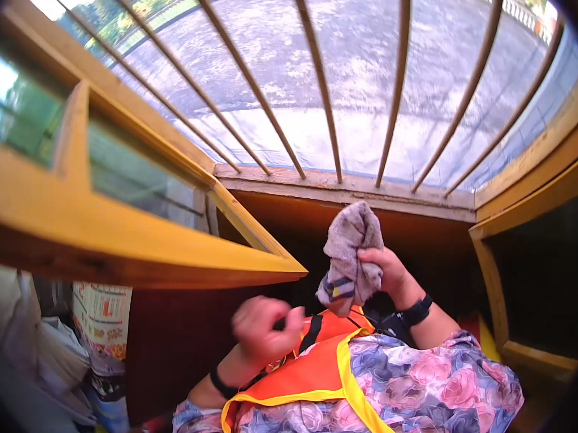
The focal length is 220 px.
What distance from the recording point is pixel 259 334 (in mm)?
239

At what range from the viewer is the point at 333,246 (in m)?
0.355

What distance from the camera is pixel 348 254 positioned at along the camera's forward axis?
0.340 metres

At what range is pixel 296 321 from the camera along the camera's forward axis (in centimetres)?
25.8

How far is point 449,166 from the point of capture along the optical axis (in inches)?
15.83

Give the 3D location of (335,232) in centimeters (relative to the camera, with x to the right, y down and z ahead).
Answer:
(7.5, 2.7, 35.6)

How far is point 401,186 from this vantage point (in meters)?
0.566

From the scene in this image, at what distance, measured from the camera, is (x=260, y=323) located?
0.242 m

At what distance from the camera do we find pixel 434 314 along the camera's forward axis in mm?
306

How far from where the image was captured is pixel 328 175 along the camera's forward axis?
629mm

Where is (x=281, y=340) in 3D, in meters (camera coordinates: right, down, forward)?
(-0.008, 0.154, 0.244)

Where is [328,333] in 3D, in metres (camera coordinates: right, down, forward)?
(0.097, 0.282, 0.475)
